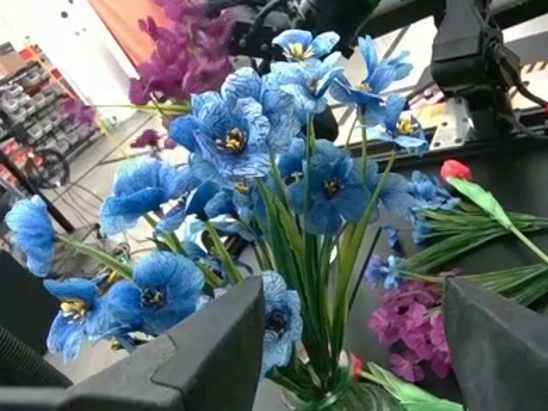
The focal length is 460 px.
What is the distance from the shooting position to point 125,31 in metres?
5.23

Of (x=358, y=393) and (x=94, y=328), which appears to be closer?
(x=94, y=328)

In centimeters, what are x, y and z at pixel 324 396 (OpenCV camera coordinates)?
(2.8, 10.5, 24.5)

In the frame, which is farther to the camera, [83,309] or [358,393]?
[358,393]

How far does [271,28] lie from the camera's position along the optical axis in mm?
388

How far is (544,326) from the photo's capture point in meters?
0.07

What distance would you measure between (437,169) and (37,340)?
2565 mm

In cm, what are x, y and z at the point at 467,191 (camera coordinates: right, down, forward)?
(21.5, -1.6, 48.8)

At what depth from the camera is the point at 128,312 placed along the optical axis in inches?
6.35

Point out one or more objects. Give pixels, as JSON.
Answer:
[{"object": "blue flowers", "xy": [234, 170]}]

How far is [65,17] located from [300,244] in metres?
5.85

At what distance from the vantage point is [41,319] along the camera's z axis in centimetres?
257.6

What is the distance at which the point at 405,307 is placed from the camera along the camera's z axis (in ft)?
1.31

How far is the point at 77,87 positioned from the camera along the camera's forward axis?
528.1cm

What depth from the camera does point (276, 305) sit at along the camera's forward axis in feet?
0.57

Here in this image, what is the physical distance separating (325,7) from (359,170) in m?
0.24

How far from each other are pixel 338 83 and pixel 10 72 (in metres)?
5.62

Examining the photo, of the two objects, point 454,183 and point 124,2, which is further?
point 124,2
